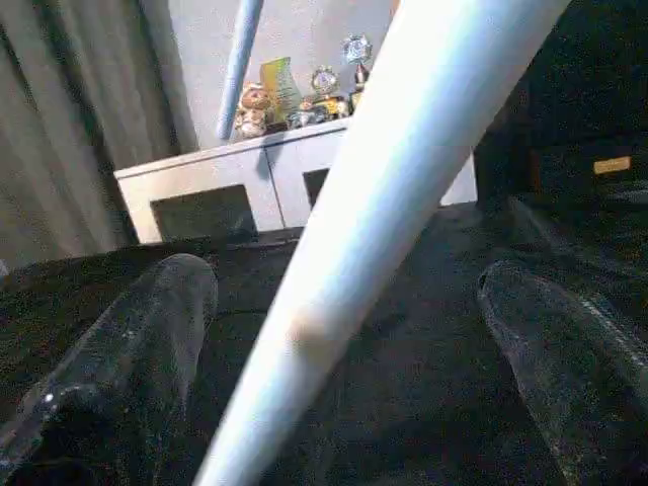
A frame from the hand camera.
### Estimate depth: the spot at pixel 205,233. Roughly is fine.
Roughly 32 in from the viewpoint.

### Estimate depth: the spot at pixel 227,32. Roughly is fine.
Roughly 39 in from the viewpoint.

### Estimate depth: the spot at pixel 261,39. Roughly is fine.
Roughly 37 in from the viewpoint.

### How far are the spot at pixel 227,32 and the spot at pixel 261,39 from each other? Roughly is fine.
~5 in

